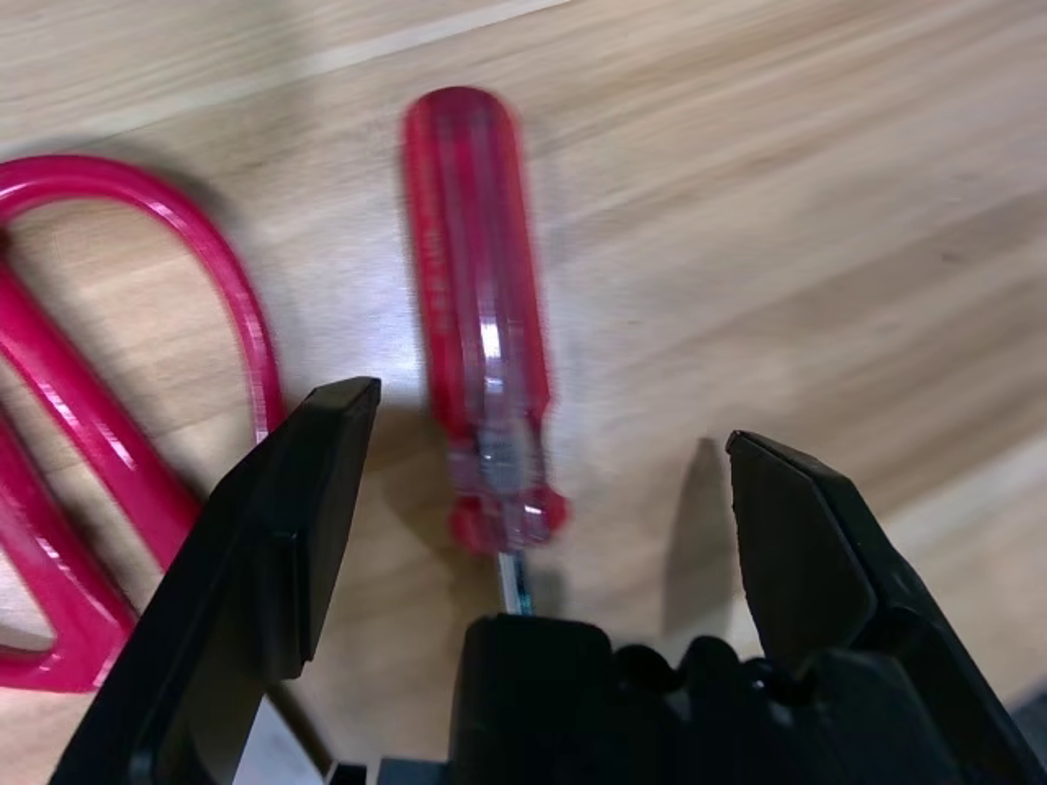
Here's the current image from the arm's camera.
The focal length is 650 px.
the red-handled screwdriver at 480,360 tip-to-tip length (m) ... 0.09
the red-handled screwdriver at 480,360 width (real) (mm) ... 23
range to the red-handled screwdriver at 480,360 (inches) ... 5
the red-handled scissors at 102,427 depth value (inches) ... 5
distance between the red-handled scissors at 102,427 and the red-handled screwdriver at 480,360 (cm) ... 7
